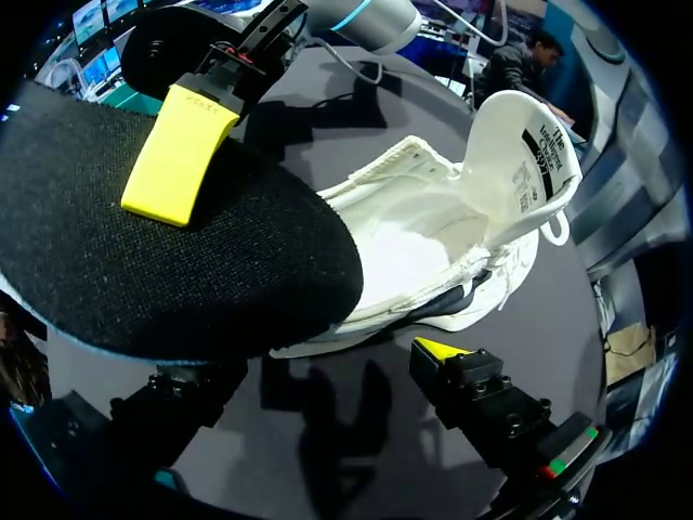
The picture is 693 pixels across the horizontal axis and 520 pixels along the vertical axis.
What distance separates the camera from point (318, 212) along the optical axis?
9.4 centimetres

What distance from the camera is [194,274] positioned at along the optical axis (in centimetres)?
5.0

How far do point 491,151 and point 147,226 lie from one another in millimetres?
144

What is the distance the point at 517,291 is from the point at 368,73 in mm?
553

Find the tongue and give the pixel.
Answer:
[530, 163]

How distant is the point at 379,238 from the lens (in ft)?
0.59

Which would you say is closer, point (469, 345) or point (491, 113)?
point (491, 113)

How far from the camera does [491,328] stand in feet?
0.59

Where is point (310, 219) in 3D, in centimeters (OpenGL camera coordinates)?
(-1.1, 1.6, -8.8)

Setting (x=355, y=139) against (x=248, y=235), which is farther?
(x=355, y=139)

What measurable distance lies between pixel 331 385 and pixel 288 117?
14.29 inches

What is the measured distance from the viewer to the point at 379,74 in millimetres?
408

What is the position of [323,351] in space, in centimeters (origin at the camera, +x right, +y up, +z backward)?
(-1.2, -7.2, -16.9)

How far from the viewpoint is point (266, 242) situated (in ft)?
0.23

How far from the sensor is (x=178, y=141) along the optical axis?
0.146 ft

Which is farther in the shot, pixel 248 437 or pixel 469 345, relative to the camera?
pixel 469 345

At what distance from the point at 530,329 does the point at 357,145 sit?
31.0 centimetres

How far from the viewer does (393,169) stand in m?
0.12
